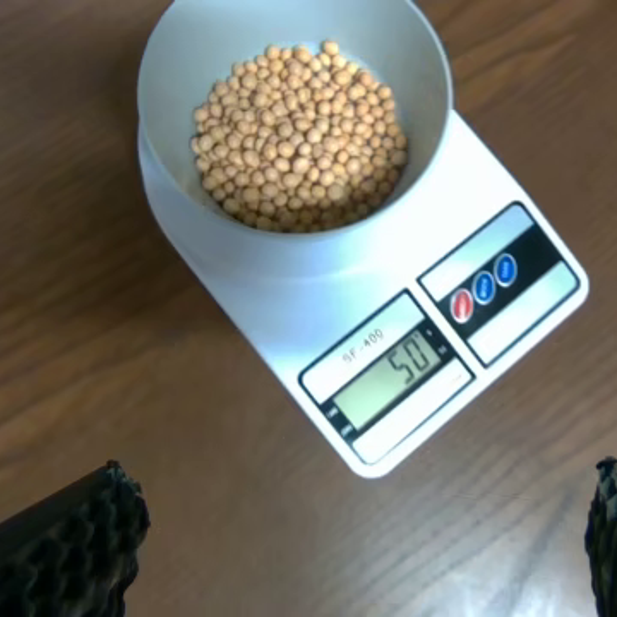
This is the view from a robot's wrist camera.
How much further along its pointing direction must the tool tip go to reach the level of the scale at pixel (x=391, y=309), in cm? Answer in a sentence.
Along where the gripper points, the separation between its tips and the scale at pixel (x=391, y=309) is 16.7 cm.
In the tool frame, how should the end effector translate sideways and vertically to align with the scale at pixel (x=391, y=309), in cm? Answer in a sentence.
The in-plane displacement from the gripper axis to the scale at pixel (x=391, y=309) amounts to 1.0 cm to the right and 4.5 cm down.
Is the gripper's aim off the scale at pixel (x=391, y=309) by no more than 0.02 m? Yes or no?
no
